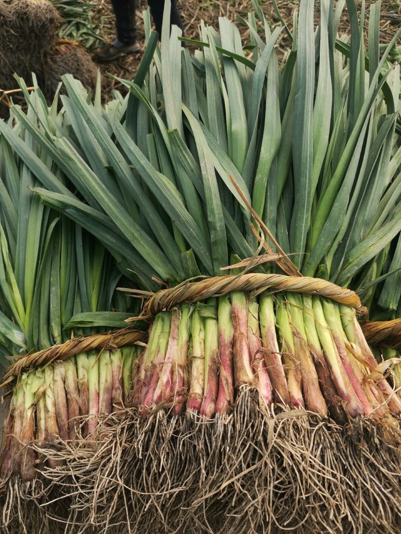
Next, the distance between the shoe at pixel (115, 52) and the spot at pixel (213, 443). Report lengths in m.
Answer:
2.33
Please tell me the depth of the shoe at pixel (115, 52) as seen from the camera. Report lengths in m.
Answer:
3.47
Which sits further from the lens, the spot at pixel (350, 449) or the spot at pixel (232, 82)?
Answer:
spot at pixel (232, 82)
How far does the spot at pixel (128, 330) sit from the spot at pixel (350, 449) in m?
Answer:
0.73
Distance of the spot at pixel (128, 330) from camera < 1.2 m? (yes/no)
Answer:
No
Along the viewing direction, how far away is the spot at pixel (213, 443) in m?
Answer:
1.74
